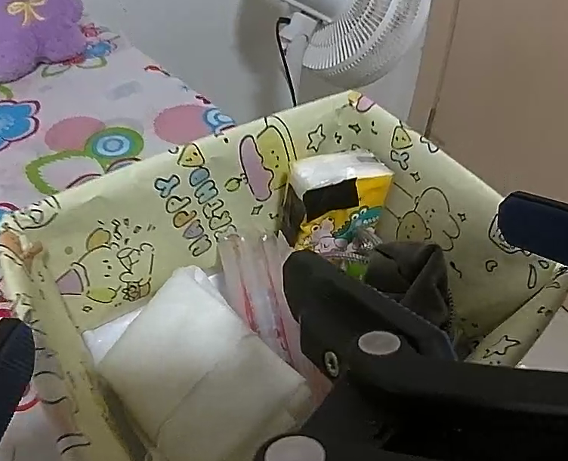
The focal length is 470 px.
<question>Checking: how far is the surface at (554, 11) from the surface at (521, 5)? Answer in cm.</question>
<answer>about 8.7 cm</answer>
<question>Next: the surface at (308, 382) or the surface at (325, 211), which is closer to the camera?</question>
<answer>the surface at (308, 382)</answer>
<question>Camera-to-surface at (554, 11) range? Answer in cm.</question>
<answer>about 81.6 cm</answer>
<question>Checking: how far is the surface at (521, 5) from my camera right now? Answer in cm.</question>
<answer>about 87.5 cm</answer>
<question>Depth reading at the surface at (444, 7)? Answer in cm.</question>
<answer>about 104.6 cm</answer>
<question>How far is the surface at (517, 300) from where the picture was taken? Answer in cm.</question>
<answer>about 19.7 cm</answer>
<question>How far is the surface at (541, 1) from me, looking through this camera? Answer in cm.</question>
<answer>about 83.1 cm</answer>
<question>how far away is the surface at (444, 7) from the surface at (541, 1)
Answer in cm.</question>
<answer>about 28.2 cm</answer>
